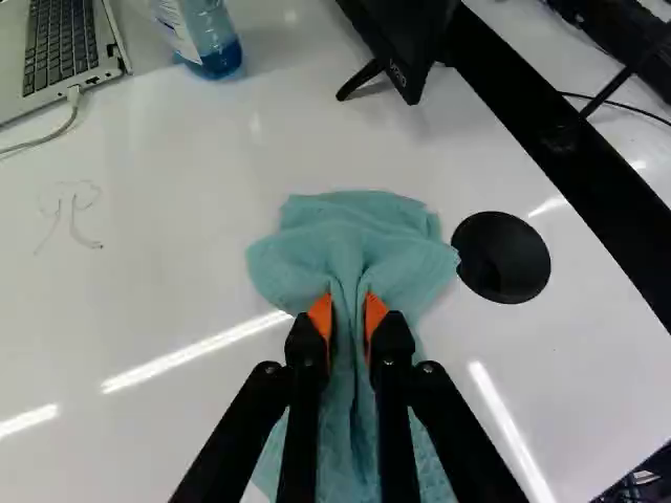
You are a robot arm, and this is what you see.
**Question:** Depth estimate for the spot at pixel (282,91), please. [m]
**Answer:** 0.300 m

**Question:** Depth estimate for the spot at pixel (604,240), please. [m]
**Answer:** 0.244 m

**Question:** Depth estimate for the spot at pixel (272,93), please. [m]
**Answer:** 0.299 m

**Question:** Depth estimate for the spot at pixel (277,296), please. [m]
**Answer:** 0.205 m

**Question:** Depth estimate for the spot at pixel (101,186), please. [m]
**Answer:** 0.259 m

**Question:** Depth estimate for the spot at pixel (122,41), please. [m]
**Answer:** 0.333 m

